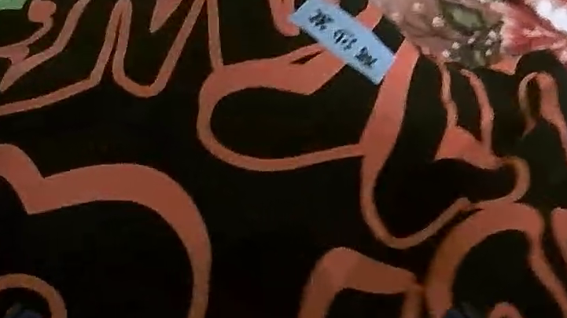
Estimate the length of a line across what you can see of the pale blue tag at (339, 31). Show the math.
Real span: about 4.9 cm
Edges: (301, 3), (388, 69)
Span in pixels = sqrt((388 - 301)^2 + (69 - 3)^2) = 109 px
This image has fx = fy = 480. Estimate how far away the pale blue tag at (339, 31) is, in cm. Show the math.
Depth = focal length * real span / span in pixels = 480 * 4.9 / 109 = 21.6 cm
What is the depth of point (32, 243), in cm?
14.8
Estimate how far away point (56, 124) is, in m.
0.172
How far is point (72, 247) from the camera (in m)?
0.149
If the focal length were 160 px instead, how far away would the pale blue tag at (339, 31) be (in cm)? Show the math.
Depth = focal length * real span / span in pixels = 160 * 4.9 / 109 = 7.2 cm
